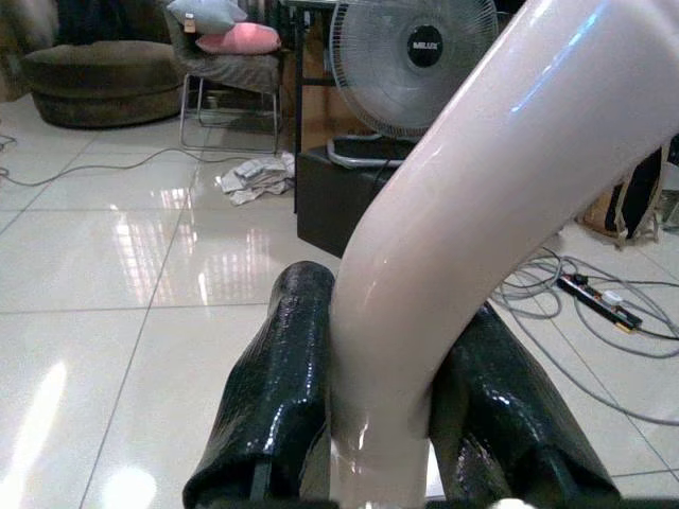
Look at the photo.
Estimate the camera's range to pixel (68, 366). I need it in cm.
91.6 centimetres.

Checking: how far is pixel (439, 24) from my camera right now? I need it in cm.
98.1 centimetres.

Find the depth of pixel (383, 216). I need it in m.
0.063 metres.

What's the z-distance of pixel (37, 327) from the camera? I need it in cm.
99.3 centimetres.

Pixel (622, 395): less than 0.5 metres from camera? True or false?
False.

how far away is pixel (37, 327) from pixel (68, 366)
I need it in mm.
159 millimetres.

